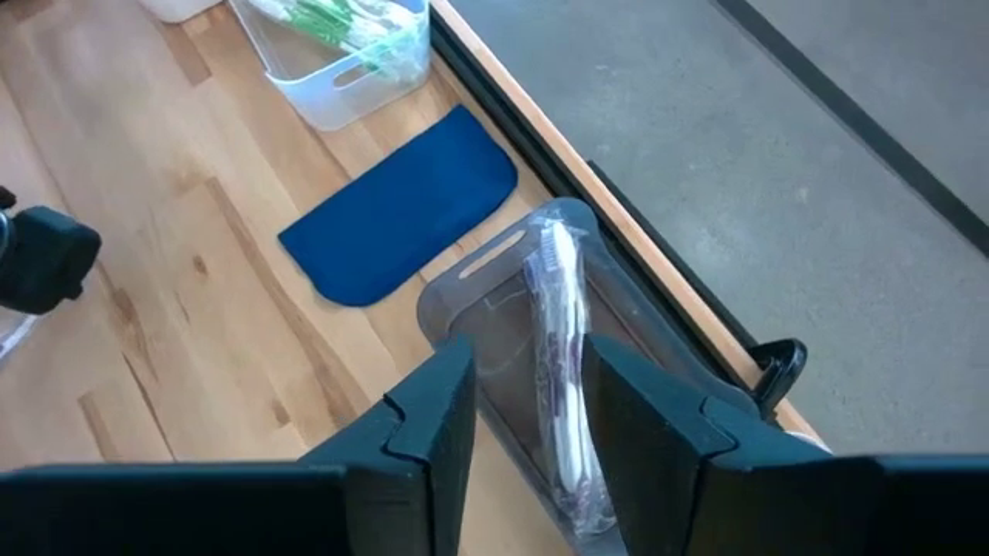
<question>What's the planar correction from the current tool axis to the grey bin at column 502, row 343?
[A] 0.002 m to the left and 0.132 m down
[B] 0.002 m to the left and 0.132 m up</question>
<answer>A</answer>
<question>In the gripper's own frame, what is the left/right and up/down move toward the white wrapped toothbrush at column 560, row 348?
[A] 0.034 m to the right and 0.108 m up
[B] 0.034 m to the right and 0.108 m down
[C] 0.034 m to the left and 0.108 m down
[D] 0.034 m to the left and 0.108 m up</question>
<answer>B</answer>
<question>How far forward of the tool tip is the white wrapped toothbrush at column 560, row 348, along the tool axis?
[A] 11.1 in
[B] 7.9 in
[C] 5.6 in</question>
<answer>B</answer>
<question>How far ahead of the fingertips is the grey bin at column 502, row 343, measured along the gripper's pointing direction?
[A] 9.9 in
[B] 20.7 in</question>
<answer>A</answer>
